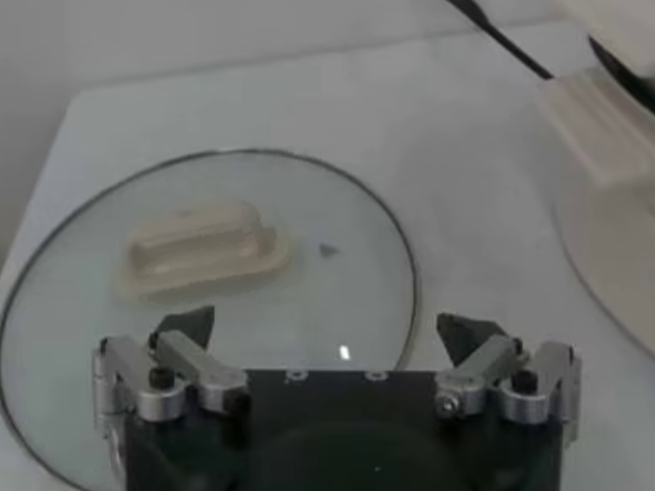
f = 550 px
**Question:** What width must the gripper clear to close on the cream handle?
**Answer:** 4.5 centimeters

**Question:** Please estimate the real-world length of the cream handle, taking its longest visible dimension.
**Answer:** 9.8 centimeters

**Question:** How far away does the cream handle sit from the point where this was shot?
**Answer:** 33.9 centimeters

